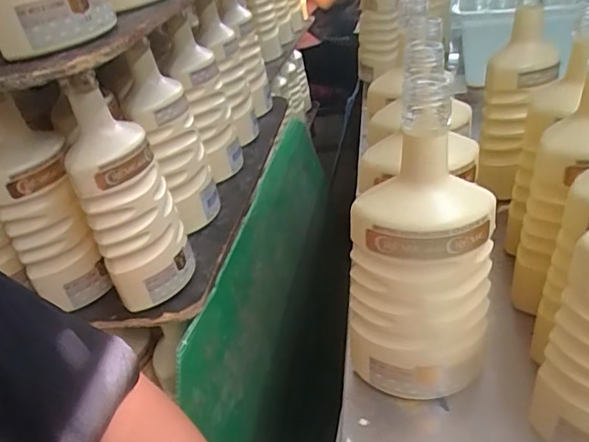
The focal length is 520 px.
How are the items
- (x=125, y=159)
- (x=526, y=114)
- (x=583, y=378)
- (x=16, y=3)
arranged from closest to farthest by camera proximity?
(x=583, y=378)
(x=16, y=3)
(x=125, y=159)
(x=526, y=114)

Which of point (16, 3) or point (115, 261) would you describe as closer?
point (16, 3)

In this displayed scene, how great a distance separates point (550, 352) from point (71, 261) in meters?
0.455

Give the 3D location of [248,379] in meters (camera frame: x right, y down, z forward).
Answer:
(-0.056, 0.194, 0.635)

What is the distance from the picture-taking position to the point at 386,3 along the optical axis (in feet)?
2.539

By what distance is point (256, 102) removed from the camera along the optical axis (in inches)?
32.99

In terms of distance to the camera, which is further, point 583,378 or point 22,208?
point 22,208

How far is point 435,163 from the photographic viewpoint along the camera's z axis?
0.353m

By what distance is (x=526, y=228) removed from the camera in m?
0.474

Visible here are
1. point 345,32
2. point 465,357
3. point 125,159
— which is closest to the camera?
point 465,357

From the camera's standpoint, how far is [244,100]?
79.3 cm

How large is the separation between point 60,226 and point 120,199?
3.08 inches

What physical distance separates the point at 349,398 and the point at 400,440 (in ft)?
0.180

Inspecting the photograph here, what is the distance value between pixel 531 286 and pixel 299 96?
0.963m

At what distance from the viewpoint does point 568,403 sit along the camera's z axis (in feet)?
1.147

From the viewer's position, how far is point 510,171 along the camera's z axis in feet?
2.019

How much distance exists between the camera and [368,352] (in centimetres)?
42.5

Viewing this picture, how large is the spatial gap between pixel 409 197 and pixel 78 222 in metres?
0.345

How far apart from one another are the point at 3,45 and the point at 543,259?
1.544ft

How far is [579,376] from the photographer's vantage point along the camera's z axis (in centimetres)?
33.7

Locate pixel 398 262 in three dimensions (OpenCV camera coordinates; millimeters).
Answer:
(73, 29, 365)

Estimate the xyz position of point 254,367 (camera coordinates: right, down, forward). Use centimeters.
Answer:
(-4.9, 18.3, 64.5)

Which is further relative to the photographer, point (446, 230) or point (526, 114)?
point (526, 114)
